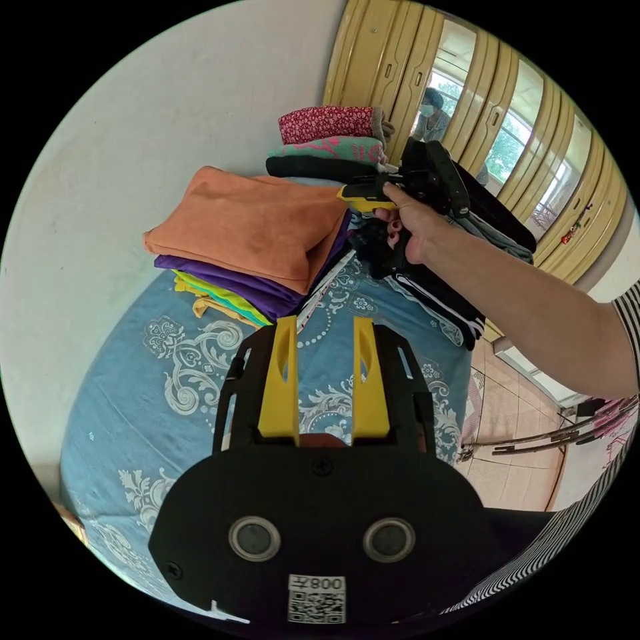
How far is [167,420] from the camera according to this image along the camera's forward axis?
40.3 centimetres

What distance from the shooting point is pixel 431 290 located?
0.63 m

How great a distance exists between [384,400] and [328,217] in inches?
18.54

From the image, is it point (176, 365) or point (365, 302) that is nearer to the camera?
point (176, 365)

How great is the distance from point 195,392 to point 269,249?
1.521 feet

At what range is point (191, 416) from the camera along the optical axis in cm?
42.7

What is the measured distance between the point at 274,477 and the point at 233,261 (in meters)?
0.39

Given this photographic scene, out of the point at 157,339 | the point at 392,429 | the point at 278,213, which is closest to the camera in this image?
the point at 392,429

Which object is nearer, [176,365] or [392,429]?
[392,429]

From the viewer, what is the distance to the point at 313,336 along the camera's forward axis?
1.984ft

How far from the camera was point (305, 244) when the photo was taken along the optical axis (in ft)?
1.25

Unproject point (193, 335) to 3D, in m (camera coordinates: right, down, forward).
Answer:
(-0.444, 0.033, 0.552)

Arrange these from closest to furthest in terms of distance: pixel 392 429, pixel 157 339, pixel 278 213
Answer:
pixel 392 429
pixel 278 213
pixel 157 339

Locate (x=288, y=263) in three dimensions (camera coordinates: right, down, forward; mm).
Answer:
(-66, -123, 353)

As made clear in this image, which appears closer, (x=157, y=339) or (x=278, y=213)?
(x=278, y=213)

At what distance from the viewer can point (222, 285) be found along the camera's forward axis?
0.39 m

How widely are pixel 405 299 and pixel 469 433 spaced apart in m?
1.49

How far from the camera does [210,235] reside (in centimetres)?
35.9

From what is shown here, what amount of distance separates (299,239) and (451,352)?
2.246 feet

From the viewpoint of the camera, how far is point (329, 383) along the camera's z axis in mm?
535

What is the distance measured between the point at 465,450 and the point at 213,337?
197.5 centimetres

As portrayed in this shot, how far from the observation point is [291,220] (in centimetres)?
38.5

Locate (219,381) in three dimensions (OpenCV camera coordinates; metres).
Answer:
(-0.305, 0.167, 0.494)
